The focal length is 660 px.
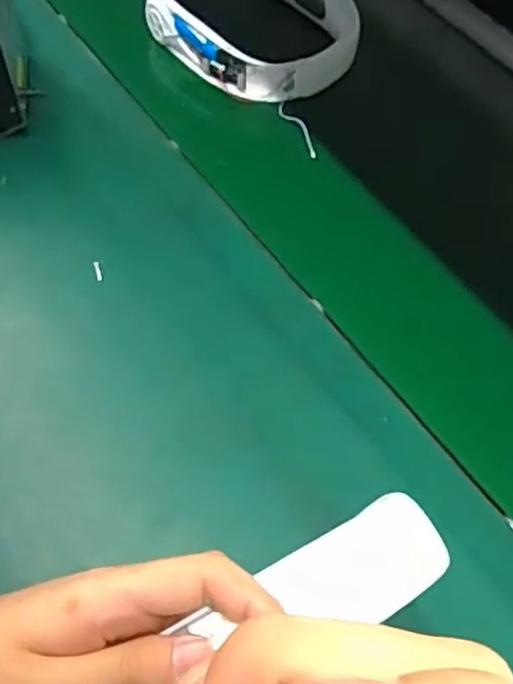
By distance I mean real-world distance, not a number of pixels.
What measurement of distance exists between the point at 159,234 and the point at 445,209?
105.8 cm

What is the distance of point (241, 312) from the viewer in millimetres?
596

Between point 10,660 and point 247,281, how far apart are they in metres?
0.42

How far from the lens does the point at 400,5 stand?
112.3 centimetres

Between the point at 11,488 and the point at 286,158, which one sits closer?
the point at 11,488

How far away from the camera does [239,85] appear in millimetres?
770

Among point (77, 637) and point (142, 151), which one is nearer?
point (77, 637)

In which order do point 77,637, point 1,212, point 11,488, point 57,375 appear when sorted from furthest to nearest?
1. point 1,212
2. point 57,375
3. point 11,488
4. point 77,637

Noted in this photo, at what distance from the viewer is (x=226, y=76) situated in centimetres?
76.6

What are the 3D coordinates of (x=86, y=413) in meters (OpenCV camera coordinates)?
(-0.150, 0.064, 0.576)

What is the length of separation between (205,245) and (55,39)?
33.5 cm

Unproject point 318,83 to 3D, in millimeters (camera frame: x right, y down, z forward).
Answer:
(67, -279, 763)

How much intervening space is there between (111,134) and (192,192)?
4.57 inches

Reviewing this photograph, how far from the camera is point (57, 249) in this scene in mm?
626

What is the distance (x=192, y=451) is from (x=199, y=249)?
0.19m

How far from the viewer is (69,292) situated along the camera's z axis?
608mm

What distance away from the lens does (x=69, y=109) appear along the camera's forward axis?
721mm

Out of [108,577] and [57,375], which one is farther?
[57,375]

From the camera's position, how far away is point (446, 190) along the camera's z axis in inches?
60.50

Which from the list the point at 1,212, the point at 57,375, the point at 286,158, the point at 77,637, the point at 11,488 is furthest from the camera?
the point at 286,158

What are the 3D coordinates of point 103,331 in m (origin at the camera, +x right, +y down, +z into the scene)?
(-0.138, -0.007, 0.598)

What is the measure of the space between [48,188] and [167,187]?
0.378ft

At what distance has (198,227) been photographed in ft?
2.12
